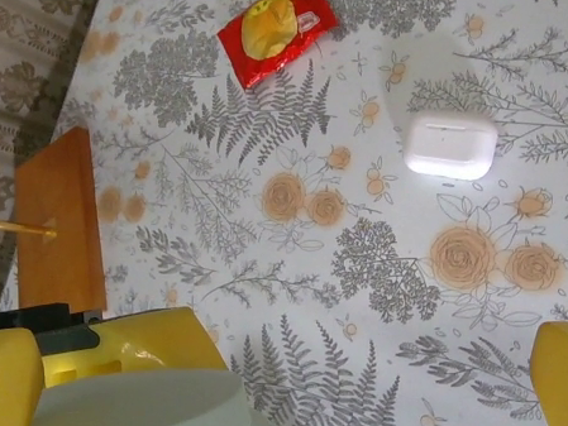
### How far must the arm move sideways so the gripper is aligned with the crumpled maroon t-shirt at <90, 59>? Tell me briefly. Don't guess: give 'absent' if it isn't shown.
absent

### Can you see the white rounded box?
yes

